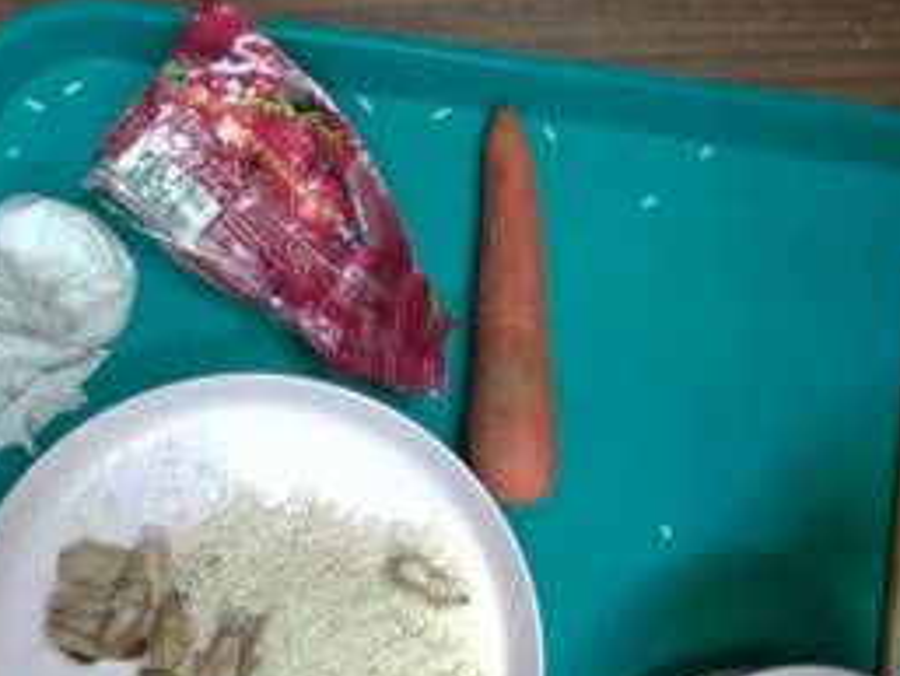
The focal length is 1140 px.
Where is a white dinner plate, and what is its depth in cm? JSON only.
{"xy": [278, 436], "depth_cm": 36.3}
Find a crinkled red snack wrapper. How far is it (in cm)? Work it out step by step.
Location: (236, 173)
Edges: (150, 85), (443, 335)
Size in pixels = √((443 − 150)² + (335 − 85)²) = 385 px
Physical size ≈ 11.8 cm
Depth = focal length × physical size / size in pixels = 1140 × 11.8 / 385 = 34.9 cm
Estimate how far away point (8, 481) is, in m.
0.36
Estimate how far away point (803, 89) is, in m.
0.39
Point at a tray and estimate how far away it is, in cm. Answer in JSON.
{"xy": [751, 208], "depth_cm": 38.9}
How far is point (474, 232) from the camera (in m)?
0.38
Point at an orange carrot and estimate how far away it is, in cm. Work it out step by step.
Location: (509, 408)
Edges: (513, 110), (513, 502)
Size in pixels = 502 − 110 = 392 px
Physical size ≈ 12.8 cm
Depth = focal length × physical size / size in pixels = 1140 × 12.8 / 392 = 37.2 cm
